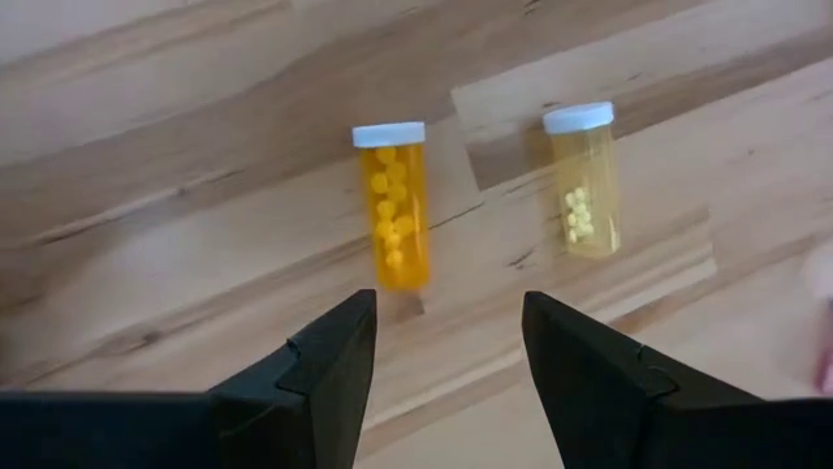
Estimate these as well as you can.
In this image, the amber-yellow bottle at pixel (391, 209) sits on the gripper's left.
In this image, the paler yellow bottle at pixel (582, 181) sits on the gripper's right.
